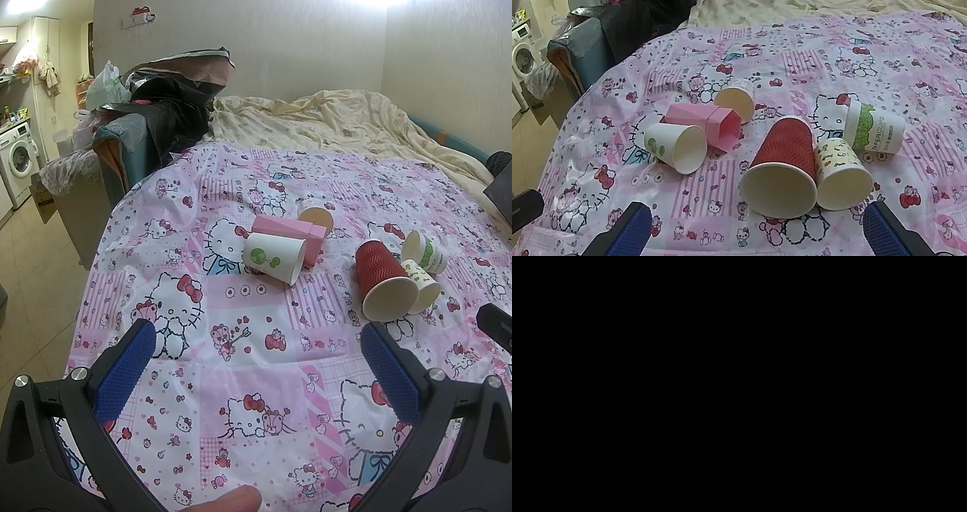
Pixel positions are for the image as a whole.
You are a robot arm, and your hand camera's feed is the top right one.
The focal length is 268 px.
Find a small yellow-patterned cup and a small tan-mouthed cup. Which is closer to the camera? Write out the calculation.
Small yellow-patterned cup: pixel (842, 177), depth ≈ 27.8 cm
Small tan-mouthed cup: pixel (736, 101), depth ≈ 43.2 cm
Depths: 27.8 < 43.2
Closer: small yellow-patterned cup
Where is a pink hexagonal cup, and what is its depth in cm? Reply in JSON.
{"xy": [709, 123], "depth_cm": 38.6}
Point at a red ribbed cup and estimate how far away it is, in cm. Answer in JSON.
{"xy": [783, 164], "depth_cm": 26.5}
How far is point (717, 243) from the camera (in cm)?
29.0
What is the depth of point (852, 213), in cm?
29.6
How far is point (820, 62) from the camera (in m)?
0.563
